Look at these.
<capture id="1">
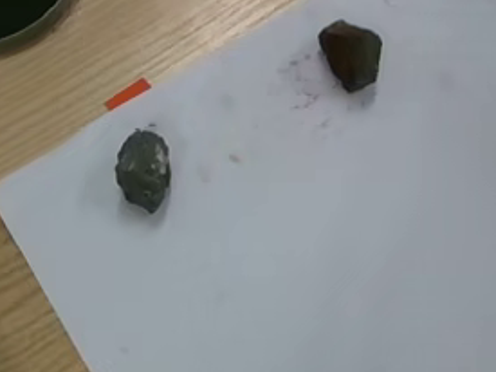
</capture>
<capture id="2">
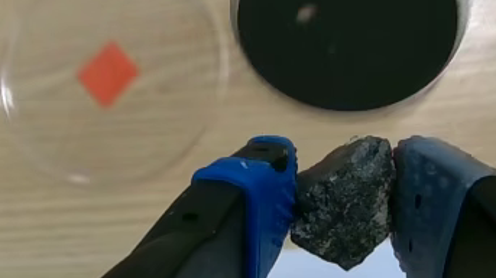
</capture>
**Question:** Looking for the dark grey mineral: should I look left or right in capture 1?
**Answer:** left

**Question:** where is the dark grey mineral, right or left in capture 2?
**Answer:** right

